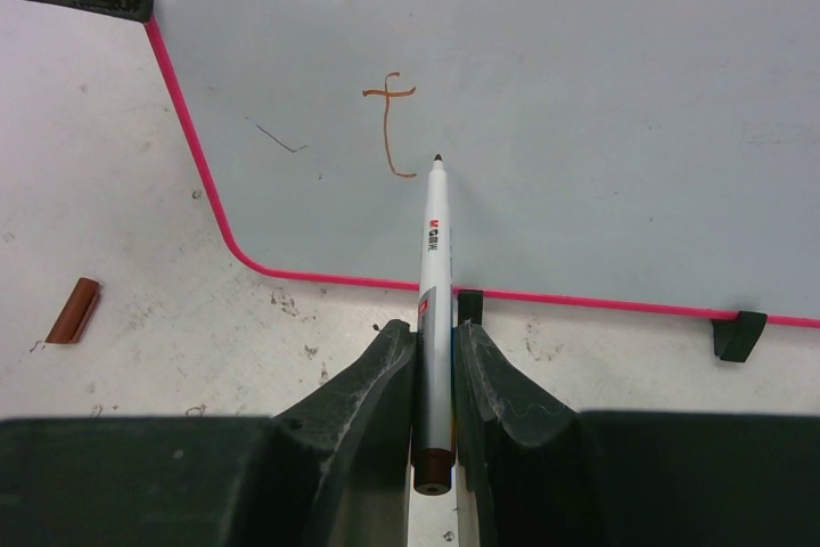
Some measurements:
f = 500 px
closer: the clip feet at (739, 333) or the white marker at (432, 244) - The white marker
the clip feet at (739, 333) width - 2.3 centimeters
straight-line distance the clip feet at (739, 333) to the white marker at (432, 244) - 18.3 centimeters
